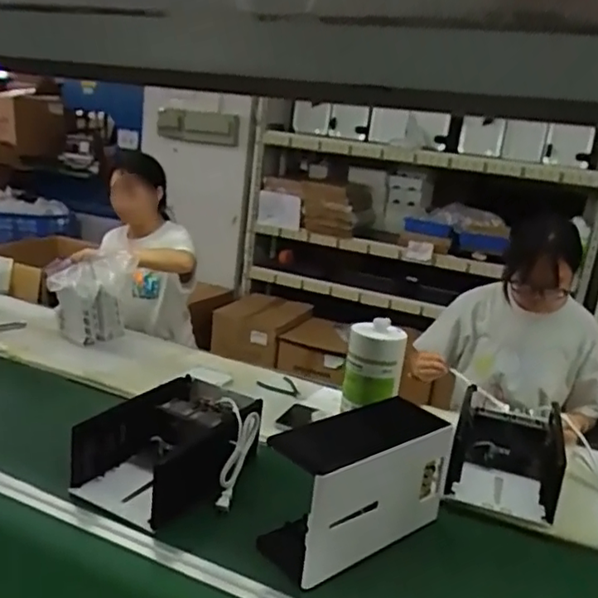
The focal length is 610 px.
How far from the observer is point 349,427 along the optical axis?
1037mm

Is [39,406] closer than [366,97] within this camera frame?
No

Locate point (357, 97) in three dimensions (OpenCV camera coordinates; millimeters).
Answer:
(108, -371, 1121)

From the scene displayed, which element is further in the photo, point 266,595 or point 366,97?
point 366,97

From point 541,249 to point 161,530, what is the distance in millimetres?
1080

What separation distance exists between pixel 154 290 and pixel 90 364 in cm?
47.2

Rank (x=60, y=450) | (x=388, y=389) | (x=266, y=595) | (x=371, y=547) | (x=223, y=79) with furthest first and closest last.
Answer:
(x=60, y=450) > (x=388, y=389) > (x=223, y=79) > (x=371, y=547) > (x=266, y=595)

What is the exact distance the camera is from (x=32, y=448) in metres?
1.560

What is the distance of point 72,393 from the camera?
1.607 meters

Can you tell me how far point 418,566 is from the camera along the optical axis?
1071mm

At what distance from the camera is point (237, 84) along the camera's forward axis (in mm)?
1153

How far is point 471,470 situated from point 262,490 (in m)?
0.456

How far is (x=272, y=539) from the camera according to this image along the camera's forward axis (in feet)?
3.419

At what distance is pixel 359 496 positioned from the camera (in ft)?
3.221

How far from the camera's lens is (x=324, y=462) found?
93.9 centimetres

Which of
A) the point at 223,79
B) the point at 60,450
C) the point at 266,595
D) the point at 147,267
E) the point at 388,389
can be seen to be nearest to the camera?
the point at 266,595

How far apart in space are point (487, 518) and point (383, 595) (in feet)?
0.905

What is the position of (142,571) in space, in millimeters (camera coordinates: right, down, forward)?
(-251, 439, 980)

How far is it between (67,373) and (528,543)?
1.193 m

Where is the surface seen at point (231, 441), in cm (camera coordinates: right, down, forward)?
(-12.9, 27.3, 116.2)

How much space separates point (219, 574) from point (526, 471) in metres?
0.758

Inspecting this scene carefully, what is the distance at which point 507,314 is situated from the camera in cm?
167.3
